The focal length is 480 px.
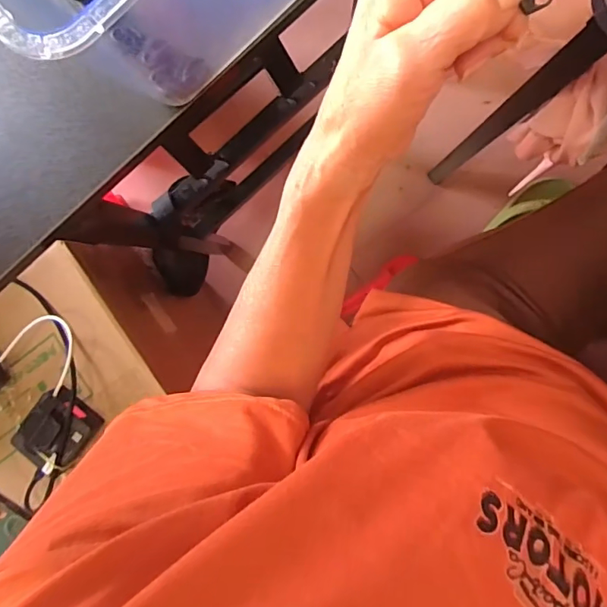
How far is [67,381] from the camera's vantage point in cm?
56.7

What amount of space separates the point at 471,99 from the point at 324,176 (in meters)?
0.84

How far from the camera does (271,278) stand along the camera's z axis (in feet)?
0.92

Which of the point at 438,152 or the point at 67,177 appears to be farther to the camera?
the point at 438,152

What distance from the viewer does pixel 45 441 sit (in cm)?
55.2

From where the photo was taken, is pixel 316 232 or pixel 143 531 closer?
pixel 143 531

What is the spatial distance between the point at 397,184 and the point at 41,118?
806 mm

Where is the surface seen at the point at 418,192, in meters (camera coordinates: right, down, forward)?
(0.246, -0.243, 1.024)

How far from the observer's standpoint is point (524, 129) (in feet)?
1.86

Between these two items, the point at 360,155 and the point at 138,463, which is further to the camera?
the point at 138,463

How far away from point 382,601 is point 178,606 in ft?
0.25

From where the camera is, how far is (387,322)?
1.515 feet

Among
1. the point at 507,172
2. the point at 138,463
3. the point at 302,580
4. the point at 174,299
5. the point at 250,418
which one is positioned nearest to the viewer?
the point at 302,580

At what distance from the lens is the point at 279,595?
0.18 m

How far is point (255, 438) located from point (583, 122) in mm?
469

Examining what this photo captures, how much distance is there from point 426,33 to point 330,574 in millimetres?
202

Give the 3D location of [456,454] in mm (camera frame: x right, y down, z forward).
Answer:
(77, 75, 255)

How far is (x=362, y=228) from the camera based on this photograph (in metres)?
1.02

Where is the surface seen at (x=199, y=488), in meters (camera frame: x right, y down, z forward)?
(-0.045, 0.079, 0.218)

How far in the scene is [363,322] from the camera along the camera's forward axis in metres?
0.48

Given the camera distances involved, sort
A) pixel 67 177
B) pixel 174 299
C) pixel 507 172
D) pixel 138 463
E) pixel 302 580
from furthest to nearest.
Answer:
pixel 507 172, pixel 174 299, pixel 67 177, pixel 138 463, pixel 302 580

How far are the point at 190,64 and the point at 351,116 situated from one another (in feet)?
0.49

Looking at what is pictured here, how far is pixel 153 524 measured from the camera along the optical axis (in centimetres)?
19.1
